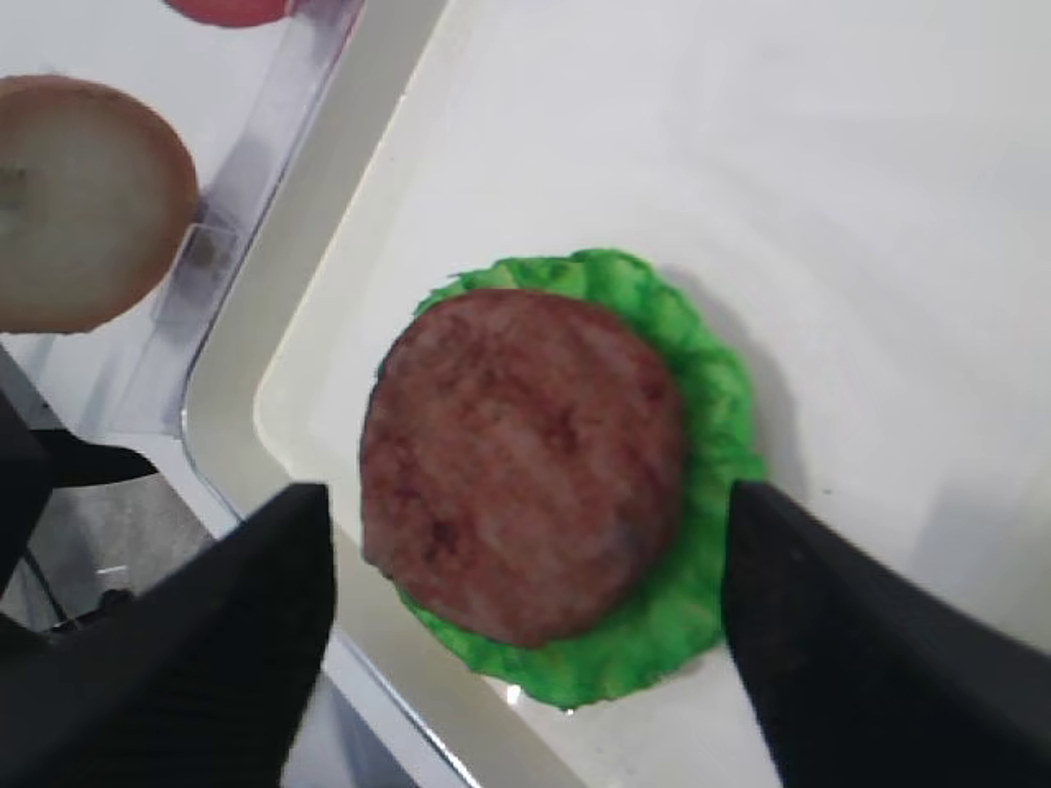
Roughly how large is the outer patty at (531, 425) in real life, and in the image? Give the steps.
Real size ≈ 8.5 cm
Edges: (489, 636), (557, 296)
Size in the image = √((557 − 489)² + (636 − 296)²) = 347 px
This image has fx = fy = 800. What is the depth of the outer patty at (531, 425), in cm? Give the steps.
Distance from the camera = focal length × real size ÷ size in the image = 800 × 8.5 ÷ 347 = 19.6 cm
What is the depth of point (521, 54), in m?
0.258
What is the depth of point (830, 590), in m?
0.087
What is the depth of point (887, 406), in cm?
19.6
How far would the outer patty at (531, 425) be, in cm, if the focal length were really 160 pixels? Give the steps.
Distance from the camera = focal length × real size ÷ size in the image = 160 × 8.5 ÷ 347 = 3.9 cm
